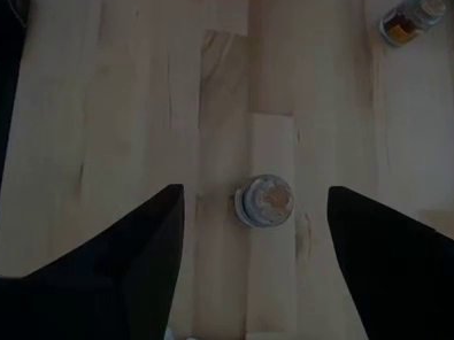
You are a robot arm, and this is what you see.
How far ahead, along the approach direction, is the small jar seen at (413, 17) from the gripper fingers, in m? 0.294 m
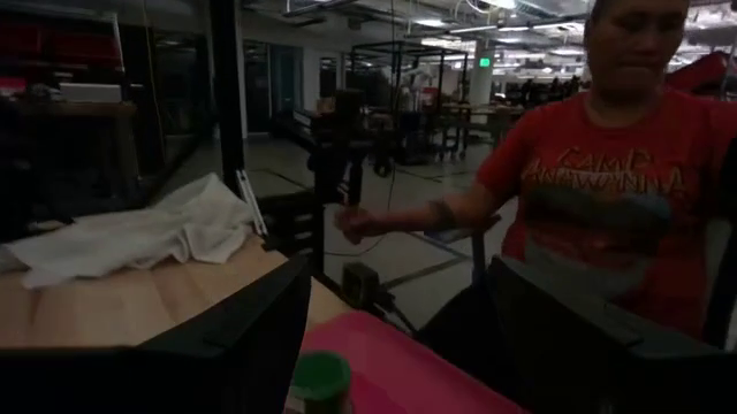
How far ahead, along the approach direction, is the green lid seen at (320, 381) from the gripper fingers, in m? 0.091 m
